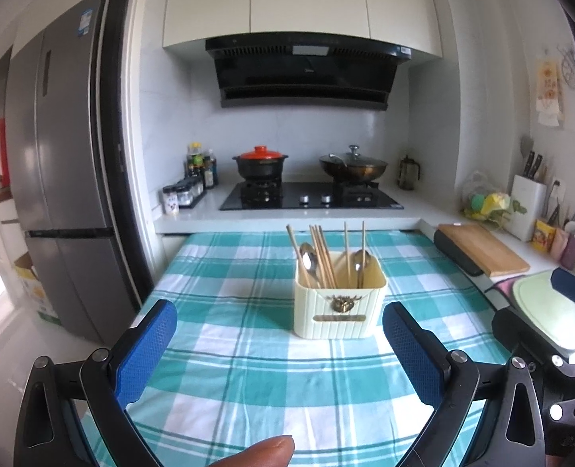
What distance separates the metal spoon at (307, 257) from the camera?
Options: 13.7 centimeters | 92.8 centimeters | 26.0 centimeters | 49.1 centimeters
49.1 centimeters
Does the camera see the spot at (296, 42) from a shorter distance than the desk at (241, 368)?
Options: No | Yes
No
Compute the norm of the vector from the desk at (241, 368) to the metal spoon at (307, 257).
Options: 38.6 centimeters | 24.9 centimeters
24.9 centimeters
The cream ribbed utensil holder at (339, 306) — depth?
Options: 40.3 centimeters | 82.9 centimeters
40.3 centimeters
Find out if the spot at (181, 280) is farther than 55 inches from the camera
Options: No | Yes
No
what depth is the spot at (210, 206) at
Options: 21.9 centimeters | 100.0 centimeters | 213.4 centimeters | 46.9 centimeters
100.0 centimeters
